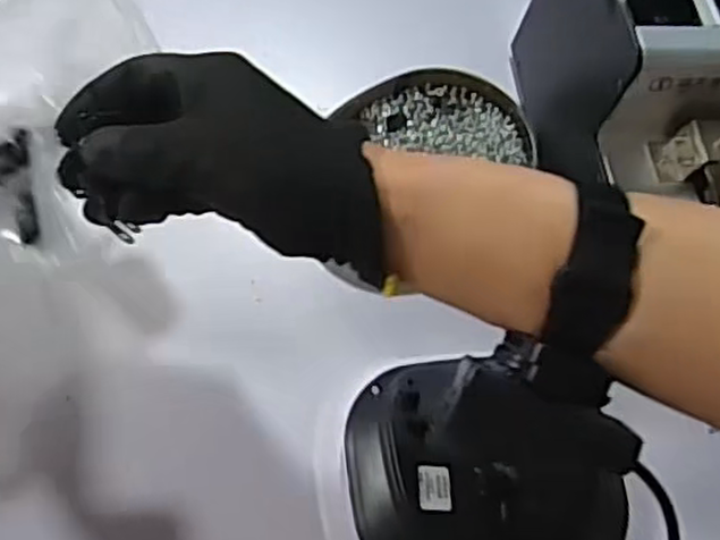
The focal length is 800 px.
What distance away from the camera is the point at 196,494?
0.429 meters

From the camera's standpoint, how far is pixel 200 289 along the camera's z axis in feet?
1.540

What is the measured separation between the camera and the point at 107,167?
33.1 centimetres

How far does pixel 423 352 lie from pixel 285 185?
17.1 centimetres

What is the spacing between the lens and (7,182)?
1.506ft

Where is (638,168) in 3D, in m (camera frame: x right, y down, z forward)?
(0.153, -0.058, 0.451)

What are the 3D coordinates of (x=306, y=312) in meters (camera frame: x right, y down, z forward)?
(-0.032, 0.023, 0.472)

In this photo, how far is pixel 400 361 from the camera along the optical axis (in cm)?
45.9

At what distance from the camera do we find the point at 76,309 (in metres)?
0.454

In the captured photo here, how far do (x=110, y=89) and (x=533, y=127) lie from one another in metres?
0.295

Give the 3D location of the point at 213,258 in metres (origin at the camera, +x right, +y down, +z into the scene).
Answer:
(-0.088, -0.009, 0.474)

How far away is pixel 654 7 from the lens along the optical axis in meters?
0.487

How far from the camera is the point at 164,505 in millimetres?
425

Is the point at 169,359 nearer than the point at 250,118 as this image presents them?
No

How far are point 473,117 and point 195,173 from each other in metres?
0.269

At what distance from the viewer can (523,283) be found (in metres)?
0.316

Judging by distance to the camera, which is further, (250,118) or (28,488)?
(28,488)

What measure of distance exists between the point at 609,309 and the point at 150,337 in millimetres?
256

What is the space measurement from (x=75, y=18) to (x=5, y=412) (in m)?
0.221

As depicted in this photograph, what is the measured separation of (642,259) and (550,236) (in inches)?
1.33

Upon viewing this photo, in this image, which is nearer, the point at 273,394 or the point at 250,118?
the point at 250,118
